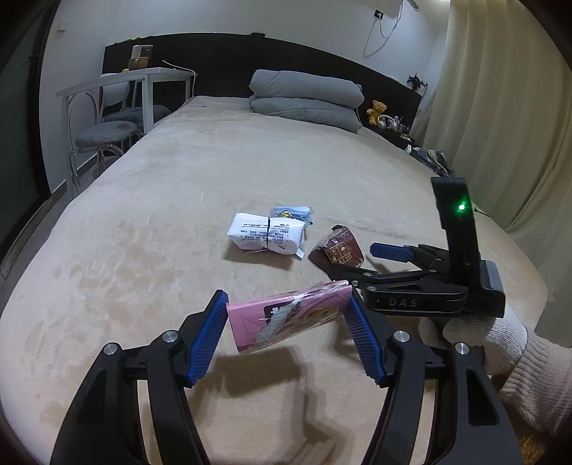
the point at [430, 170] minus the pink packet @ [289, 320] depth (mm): 989
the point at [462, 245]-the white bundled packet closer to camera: point at [462, 245]
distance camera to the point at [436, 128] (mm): 1474
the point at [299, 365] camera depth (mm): 160
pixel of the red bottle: Not in view.
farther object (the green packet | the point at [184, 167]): No green packet in view.
